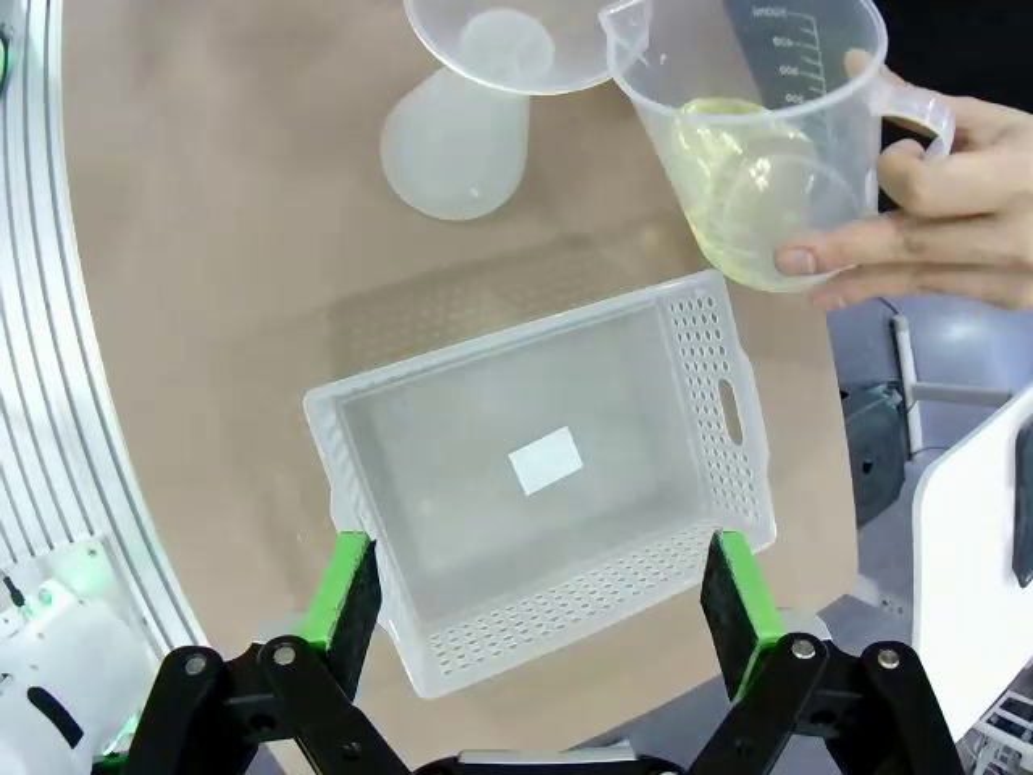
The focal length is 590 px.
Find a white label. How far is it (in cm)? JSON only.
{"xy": [551, 459], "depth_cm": 43.9}
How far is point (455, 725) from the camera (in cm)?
43.1
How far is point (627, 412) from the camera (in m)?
0.454
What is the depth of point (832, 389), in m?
0.515
